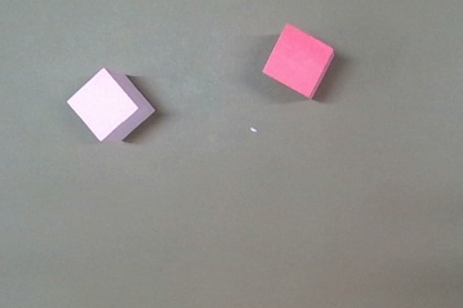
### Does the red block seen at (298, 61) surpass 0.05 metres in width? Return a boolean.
true

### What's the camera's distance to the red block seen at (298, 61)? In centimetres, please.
roughly 55.4 centimetres

